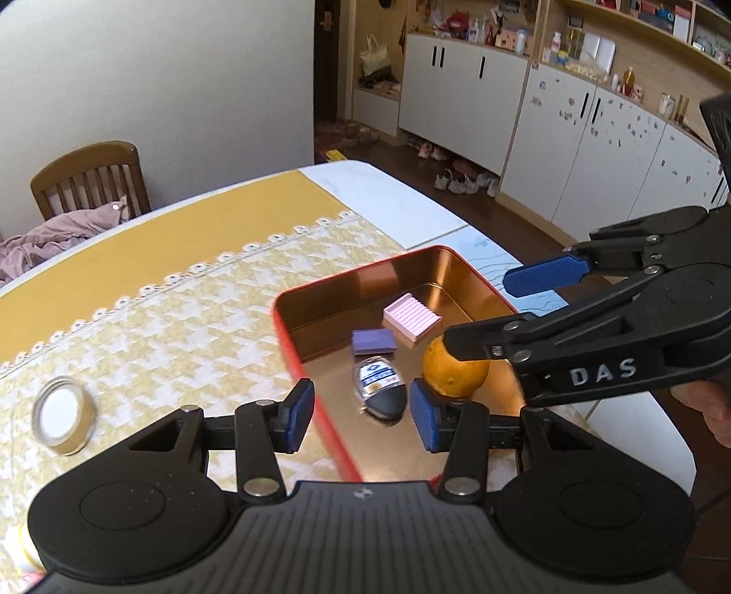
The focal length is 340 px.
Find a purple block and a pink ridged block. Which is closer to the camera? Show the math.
Purple block: at (373, 342), depth ~ 29.3 cm
Pink ridged block: at (412, 316), depth ~ 32.7 cm
Compare the depths: 29.3 < 32.7
Closer: purple block
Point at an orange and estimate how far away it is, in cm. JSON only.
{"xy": [457, 373], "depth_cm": 24.2}
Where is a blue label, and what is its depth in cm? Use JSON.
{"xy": [380, 389], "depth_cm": 25.9}
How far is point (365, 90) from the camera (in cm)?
252.8
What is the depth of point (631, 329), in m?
0.076
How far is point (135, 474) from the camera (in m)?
0.054
